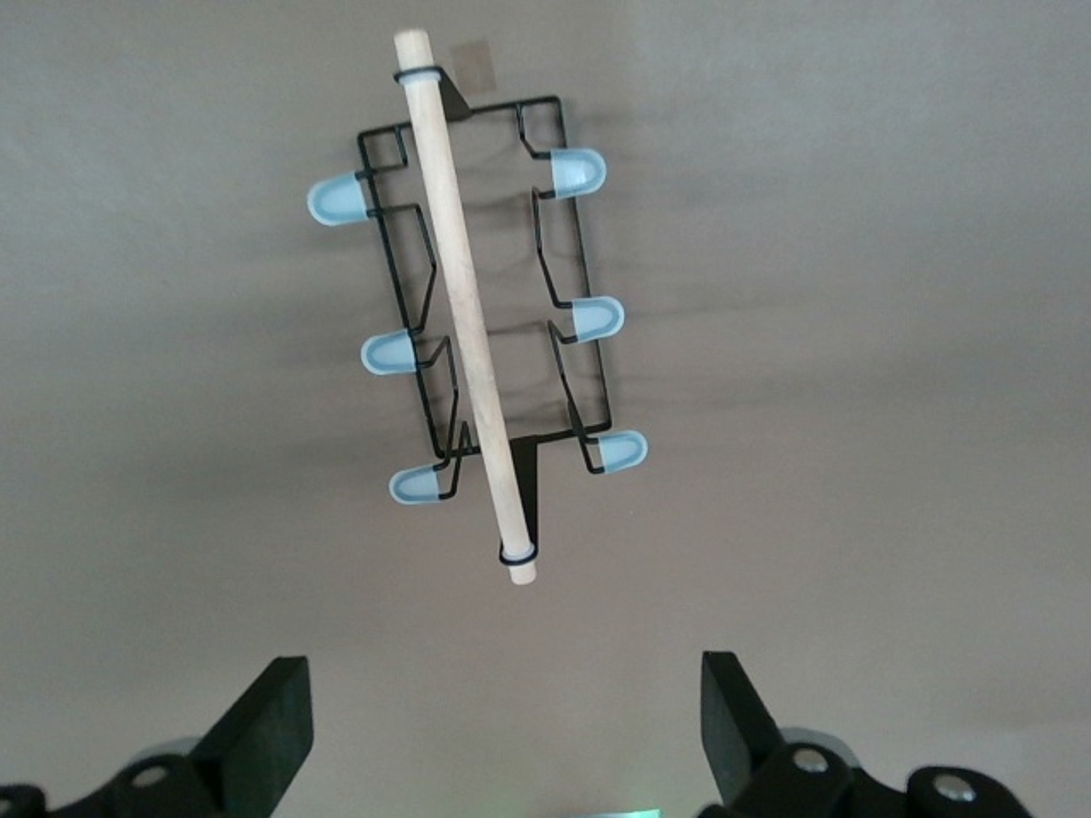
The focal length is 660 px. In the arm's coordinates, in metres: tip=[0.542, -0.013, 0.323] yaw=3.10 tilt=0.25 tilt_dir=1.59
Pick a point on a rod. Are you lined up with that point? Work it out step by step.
Rod: at (415, 50)
Spot straight below the gripper: (527, 350)
Error right in the image ≈ -0.036 m
Error up in the image ≈ 0.163 m
Image right, in the arm's axes = (cos(yaw), sin(yaw)) = (cos(3.10), sin(3.10)) = (-0.999, 0.042)
Image up, in the arm's axes = (-sin(yaw), cos(yaw)) = (-0.042, -0.999)
Move = error right × image right + error up × image up = -0.036 × (-0.999, 0.042) + 0.163 × (-0.042, -0.999) = (0.029, -0.164) m
New position = tip + move = (0.542, -0.013) + (0.029, -0.164) = (0.571, -0.177) m
Length of the move = √(0.029² + (-0.164)²) = 0.167 m
Lined up (within 0.02 m)? 0.167 ≥ 0.02, so no
